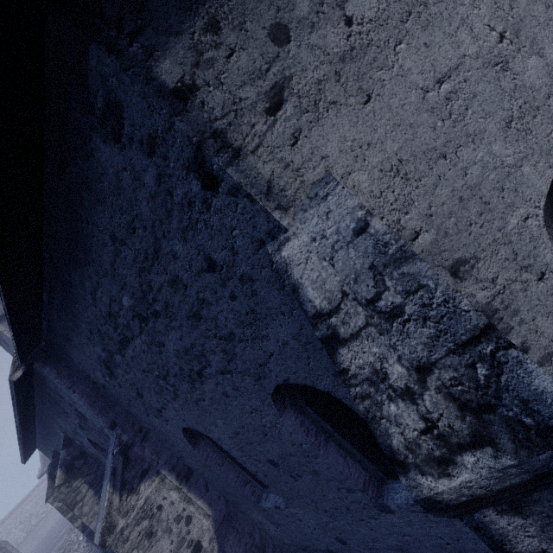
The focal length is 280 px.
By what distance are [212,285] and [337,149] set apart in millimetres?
1544

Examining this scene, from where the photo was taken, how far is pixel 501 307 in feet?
6.63

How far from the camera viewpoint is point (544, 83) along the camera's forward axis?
6.37 feet

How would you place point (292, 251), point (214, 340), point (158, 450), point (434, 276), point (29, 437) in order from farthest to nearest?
point (29, 437)
point (158, 450)
point (214, 340)
point (292, 251)
point (434, 276)

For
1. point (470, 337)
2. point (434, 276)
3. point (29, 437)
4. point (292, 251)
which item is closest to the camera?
point (470, 337)

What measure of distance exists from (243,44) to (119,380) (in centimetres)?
526

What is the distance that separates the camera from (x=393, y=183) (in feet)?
6.39

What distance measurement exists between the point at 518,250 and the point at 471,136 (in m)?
0.89

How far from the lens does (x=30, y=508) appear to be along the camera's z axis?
60.9 meters

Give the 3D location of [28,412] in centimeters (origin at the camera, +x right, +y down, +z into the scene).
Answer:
(-691, 380, 771)

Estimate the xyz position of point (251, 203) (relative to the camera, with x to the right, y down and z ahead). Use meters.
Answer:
(-0.18, -0.52, 1.96)

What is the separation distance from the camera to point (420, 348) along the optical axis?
121cm

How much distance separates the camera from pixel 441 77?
1.92 meters

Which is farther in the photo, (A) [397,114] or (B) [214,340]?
(B) [214,340]

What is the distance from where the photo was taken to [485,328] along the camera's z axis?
1.07 metres

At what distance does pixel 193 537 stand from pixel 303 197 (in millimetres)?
6806

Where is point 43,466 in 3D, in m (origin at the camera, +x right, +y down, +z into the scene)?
(-24.66, 20.09, 29.28)

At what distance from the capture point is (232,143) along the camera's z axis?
1.90m

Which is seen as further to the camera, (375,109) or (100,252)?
(100,252)

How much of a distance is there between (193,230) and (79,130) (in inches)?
48.7

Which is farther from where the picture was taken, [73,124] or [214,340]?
[214,340]

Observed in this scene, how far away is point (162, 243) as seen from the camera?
8.43 feet

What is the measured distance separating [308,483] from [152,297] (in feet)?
10.9
